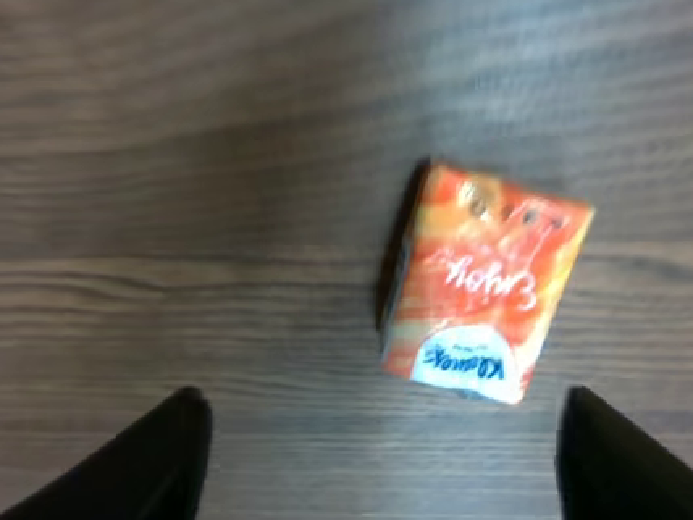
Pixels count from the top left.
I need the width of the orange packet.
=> around 5.3 cm
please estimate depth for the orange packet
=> around 16.5 cm
